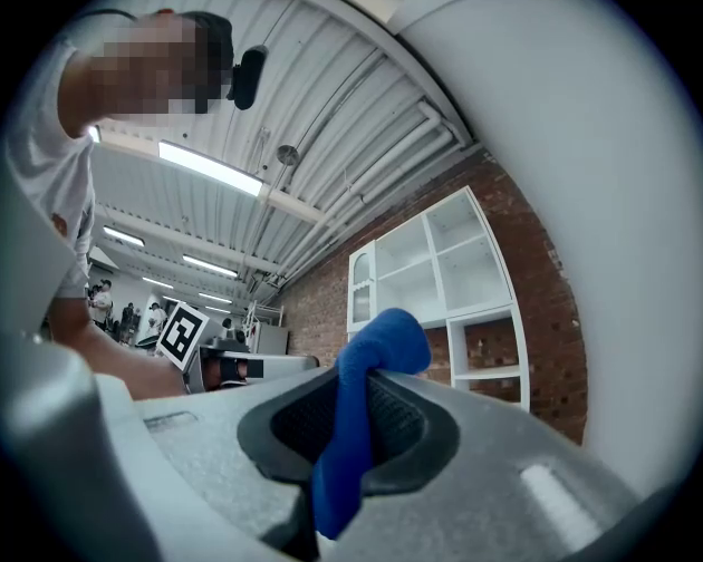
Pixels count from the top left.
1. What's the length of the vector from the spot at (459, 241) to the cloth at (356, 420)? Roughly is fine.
4 feet
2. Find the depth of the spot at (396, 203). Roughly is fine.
6 feet
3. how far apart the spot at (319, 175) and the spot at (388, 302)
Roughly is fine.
6 feet
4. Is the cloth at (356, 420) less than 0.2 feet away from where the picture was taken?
No
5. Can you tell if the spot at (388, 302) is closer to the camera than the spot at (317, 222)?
Yes
